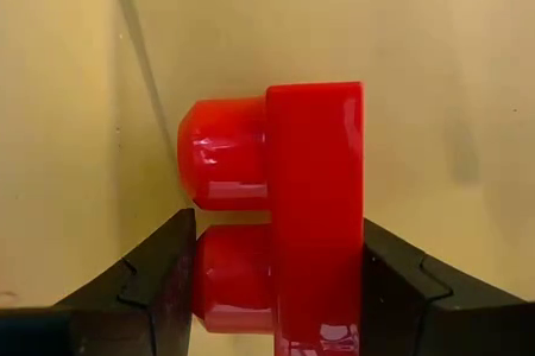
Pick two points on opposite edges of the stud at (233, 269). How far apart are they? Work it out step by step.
True span ≈ 2.6 cm
Edges: (233, 226), (233, 332)
Apparent span = 332 - 226 = 106 px
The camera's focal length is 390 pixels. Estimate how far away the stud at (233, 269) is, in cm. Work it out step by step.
Distance = focal length × true span / apparent span = 390 × 2.6 / 106 = 9.6 cm
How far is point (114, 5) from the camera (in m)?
0.106
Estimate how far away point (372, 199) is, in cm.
12.1
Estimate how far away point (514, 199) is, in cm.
12.1
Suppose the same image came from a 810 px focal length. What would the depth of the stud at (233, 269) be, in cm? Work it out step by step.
Distance = focal length × true span / apparent span = 810 × 2.6 / 106 = 19.9 cm
